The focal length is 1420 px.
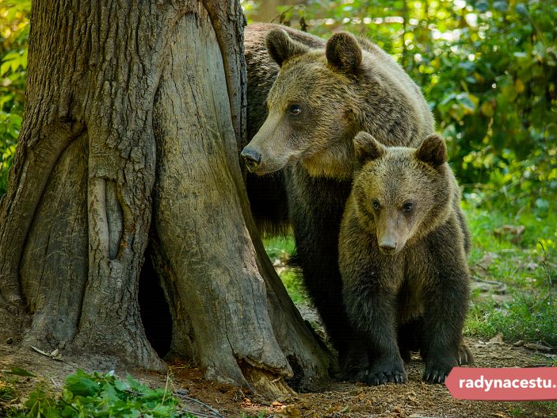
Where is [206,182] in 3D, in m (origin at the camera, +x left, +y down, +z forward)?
(0.48, -0.18, 9.58)

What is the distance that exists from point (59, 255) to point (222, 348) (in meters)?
1.19

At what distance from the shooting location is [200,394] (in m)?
8.54

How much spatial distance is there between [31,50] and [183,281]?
1.85m

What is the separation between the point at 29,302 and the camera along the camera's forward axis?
905 centimetres

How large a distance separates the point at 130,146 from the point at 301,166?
255 cm

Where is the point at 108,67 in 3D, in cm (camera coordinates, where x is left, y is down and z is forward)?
(106, -88, 888)

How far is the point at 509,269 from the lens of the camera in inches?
625

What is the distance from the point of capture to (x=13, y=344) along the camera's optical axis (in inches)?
339

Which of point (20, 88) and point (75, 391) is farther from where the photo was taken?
point (20, 88)

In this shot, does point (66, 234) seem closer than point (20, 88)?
Yes

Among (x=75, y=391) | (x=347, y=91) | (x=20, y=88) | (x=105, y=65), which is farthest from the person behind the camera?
(x=20, y=88)

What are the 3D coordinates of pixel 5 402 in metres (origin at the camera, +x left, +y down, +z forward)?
(1.38, 0.97, 7.18)

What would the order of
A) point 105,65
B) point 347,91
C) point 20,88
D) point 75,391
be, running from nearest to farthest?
point 75,391
point 105,65
point 347,91
point 20,88

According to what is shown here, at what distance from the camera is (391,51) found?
2105 cm

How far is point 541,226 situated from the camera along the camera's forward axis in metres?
18.3

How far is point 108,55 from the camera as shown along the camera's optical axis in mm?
8870

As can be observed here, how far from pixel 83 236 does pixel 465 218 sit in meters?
4.44

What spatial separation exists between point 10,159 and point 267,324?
19.5ft

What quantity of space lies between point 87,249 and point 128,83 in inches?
42.6

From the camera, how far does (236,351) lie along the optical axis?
29.6ft

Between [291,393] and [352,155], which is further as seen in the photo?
[352,155]

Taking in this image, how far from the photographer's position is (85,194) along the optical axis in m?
9.16
